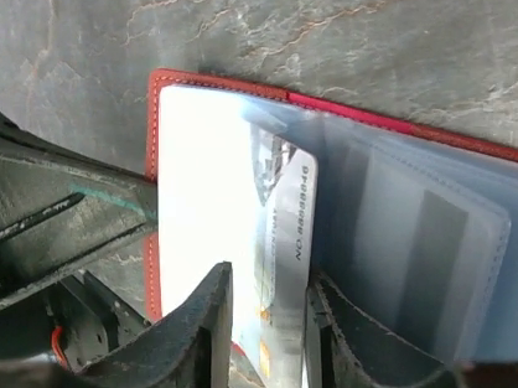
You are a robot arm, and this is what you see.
In the left-right direction, how far is the wallet from the fingers? Right 4.8 centimetres.
